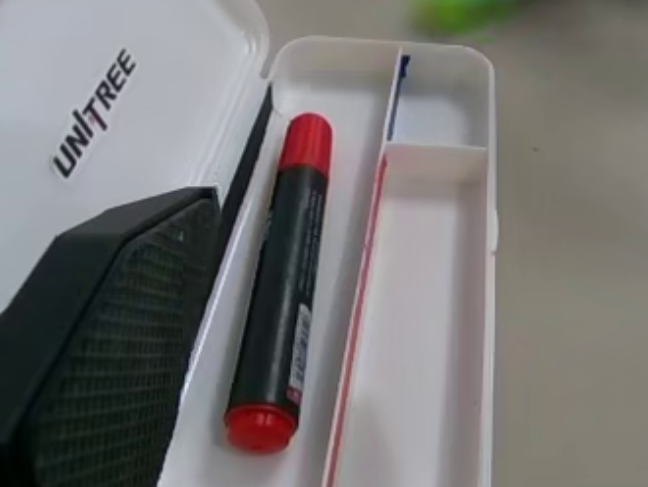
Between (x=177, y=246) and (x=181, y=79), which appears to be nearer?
(x=177, y=246)

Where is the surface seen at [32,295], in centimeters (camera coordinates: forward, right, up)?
(7.3, -2.5, -0.4)

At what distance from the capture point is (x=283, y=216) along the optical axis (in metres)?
0.251

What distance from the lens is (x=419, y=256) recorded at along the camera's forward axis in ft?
0.820

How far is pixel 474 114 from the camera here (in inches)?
11.56

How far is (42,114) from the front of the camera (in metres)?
0.216

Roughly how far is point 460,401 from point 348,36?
0.182 meters

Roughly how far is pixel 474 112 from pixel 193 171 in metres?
0.108

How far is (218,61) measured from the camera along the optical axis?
0.292 meters

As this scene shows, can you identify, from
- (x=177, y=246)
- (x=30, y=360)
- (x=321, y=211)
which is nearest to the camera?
(x=30, y=360)

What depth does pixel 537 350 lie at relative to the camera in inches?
8.78

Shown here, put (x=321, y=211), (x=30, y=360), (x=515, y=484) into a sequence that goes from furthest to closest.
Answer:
(x=321, y=211) → (x=515, y=484) → (x=30, y=360)

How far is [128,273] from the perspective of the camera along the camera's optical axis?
0.078 m

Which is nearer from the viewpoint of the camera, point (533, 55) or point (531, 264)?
point (531, 264)

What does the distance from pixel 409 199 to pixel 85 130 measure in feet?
0.346

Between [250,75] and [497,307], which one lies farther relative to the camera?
[250,75]

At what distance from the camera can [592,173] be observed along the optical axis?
27.1 centimetres

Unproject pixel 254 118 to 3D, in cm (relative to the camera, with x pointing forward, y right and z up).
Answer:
(29.2, -2.6, 4.7)

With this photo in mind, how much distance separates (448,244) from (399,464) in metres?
0.076

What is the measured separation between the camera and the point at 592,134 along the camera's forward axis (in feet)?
0.934

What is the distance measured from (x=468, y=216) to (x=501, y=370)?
0.195ft

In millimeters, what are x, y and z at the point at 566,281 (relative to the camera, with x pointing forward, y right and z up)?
(239, 76, -12)

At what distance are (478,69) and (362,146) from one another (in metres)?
0.062
